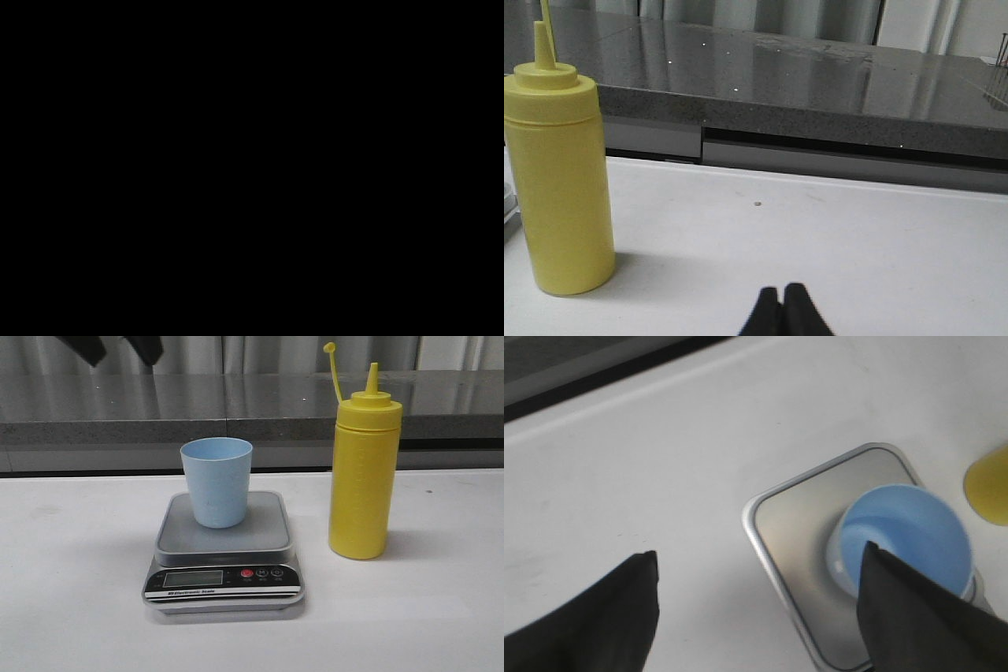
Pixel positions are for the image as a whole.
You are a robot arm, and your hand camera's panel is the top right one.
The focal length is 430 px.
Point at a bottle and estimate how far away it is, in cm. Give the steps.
Pixel: (559, 180)
Endpoints: (540, 20), (574, 295)
Span in the image = √((574 - 540)² + (295 - 20)²) = 277 px
True span ≈ 19.8 cm
Distance = focal length × true span / span in the image = 430 × 19.8 / 277 = 30.7 cm
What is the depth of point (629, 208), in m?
0.469
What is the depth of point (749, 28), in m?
1.087
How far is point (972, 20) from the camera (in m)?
1.058
